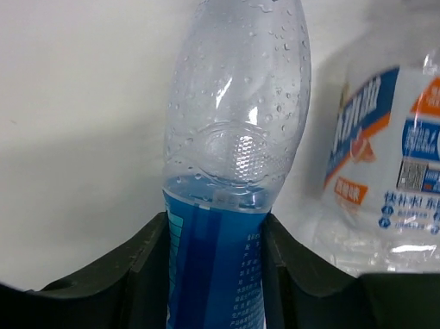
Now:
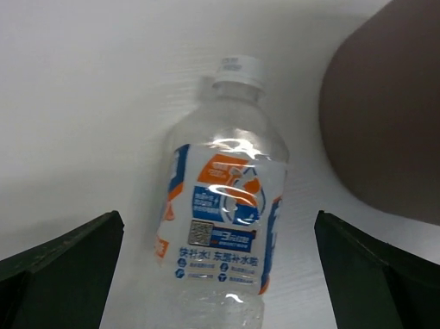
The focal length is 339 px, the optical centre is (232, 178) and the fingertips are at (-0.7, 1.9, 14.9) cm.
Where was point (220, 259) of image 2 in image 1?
[434, 208]
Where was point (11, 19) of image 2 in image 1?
out of view
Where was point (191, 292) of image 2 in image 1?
[397, 246]
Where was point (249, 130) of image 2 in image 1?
out of view
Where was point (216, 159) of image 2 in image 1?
[437, 85]
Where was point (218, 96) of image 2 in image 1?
[414, 7]
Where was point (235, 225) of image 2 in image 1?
out of view
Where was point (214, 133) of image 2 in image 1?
[425, 52]
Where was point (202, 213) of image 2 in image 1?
[415, 151]
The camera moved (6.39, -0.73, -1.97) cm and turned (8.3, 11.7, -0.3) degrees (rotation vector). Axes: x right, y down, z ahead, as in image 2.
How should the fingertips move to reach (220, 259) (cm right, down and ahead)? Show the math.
Match in image 1: (434, 208)
Lens distortion: small
With the camera's turn undone = (434, 208) rotated by (-8.3, -11.7, 0.3) degrees = (352, 254)
Shift in x = 352 - 220 = 132 px
Pixels from centre = 352 - 232 = 120 px
Depth = (focal length * move right - pixels from centre * move ahead) / shift = (339 * 6.39 - 120 * (-1.97)) / 132 = (2166.21 - (-236.4)) / 132 = 2402.61 / 132 = 18.2 cm
Right of the camera = (x - centre x) * depth / focal length = (220 - 232) * 18.2 / 339 = -0.6 cm
Down from the camera = (y - centre y) * depth / focal length = (259 - 178) * 18.2 / 339 = 4.3 cm
Offset = (right, down, depth) - fingertips = (-0.6, 4.3, 18.2) - (-0.7, 1.9, 14.9) = (0.1, 2.4, 3.3) cm
Is that point where the fingertips would close? no
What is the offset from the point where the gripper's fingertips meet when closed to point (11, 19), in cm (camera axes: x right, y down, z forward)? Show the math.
Match in image 1: out of view, so can't triangulate
Estimated depth: about 20.2 cm
Right of the camera: about -13.4 cm
Down from the camera: about -9.6 cm
Offset = (right, down, depth) - fingertips = (-13.4, -9.6, 20.2) - (-0.7, 1.9, 14.9) = (-12.7, -11.5, 5.3) cm
Is that point where the fingertips would close? no
